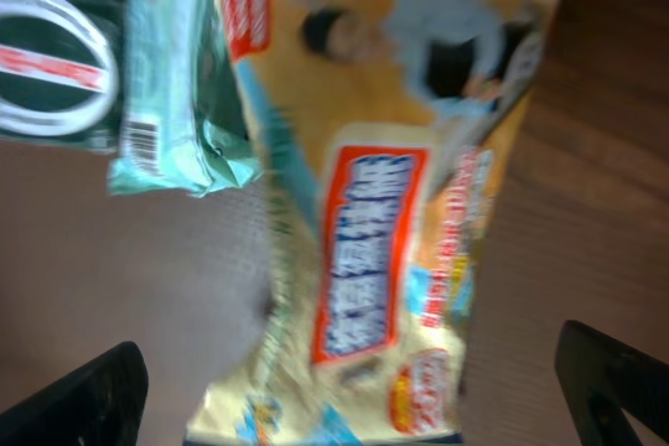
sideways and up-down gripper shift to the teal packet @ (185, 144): 0.059 metres left / 0.034 metres up
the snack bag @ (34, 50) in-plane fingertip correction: 0.118 metres left / 0.067 metres up
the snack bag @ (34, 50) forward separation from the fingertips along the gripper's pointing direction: 0.094 metres
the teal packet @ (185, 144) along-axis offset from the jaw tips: 0.079 metres
